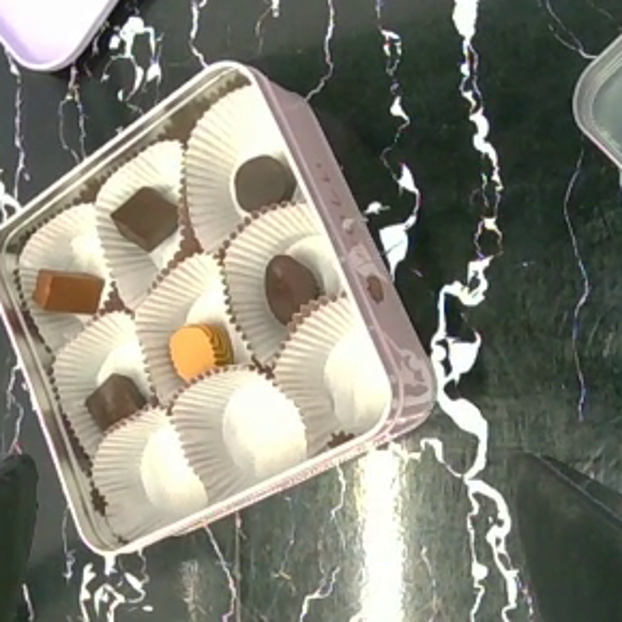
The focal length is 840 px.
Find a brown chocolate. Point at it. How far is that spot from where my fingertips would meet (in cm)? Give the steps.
Where the fingertips would meet: at (271, 475), depth ~ 14.9 cm
Brown chocolate: at (146, 217), depth ~ 43.6 cm
Forward = object depth - fingertip depth = 43.6 - 14.9 = 28.7 cm
Right of the fingertips ~ -6.8 cm
Down from the fingertips ~ -9.6 cm
Straight-line distance = sqrt(forward**2 + right**2 + down**2) = sqrt(28.7**2 + (-6.8)**2 + (-9.6)**2) = 31.0 cm
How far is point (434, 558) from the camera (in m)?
0.389
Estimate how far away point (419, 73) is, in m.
0.389
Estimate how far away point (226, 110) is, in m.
0.401
